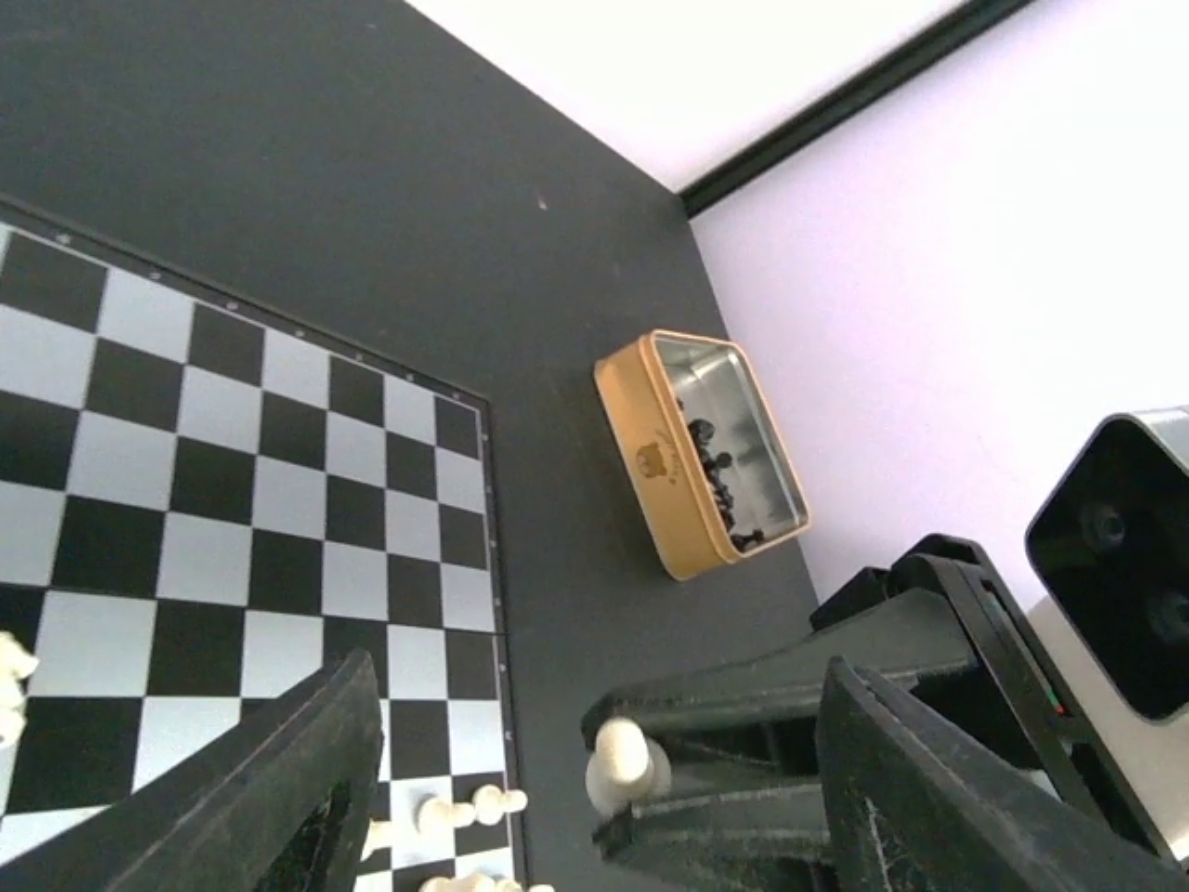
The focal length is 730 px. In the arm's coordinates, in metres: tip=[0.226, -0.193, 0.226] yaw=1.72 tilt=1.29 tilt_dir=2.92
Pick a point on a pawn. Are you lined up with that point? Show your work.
Pawn: pixel (621, 762)
Going straight down, the gripper lands at: (31, 857)
Gap right in the image ≈ 0.027 m
Gap up in the image ≈ 0.002 m
Image right, in the arm's axes = (cos(yaw), sin(yaw)) = (cos(1.72), sin(1.72)) = (-0.149, 0.989)
Image up, in the arm's axes = (-sin(yaw), cos(yaw)) = (-0.989, -0.149)
Move = gap right * image right + gap up * image up = 0.027 * (-0.149, 0.989) + 0.002 * (-0.989, -0.149) = (-0.006, 0.026) m
Target = tip + move = (0.226, -0.193) + (-0.006, 0.026) = (0.220, -0.167) m
Distance to move = sqrt((-0.006)^2 + 0.026^2) = 0.027 m
Lined up (within 0.02 m)? 0.027 >= 0.02, so no
